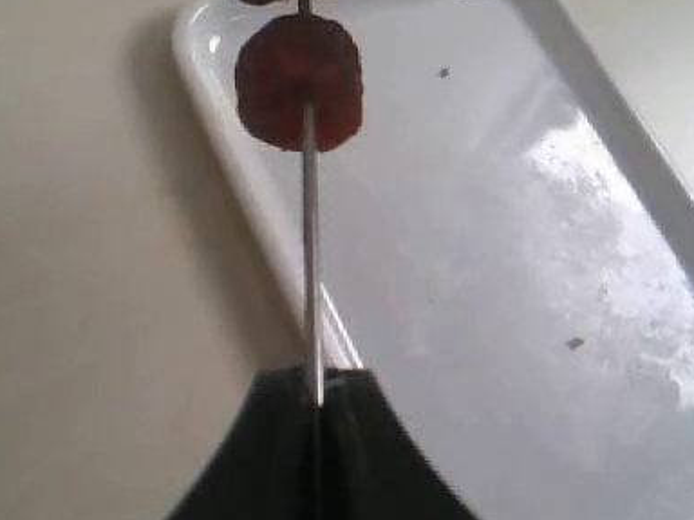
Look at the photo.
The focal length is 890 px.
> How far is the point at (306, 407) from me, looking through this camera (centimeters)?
10.4 centimeters
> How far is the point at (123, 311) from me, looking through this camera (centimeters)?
26.8 centimeters
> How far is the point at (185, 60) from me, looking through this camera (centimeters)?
30.7 centimeters
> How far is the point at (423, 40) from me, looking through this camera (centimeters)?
36.8 centimeters
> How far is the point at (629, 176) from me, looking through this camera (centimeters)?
37.9 centimeters
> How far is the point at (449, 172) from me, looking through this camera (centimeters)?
34.2 centimeters
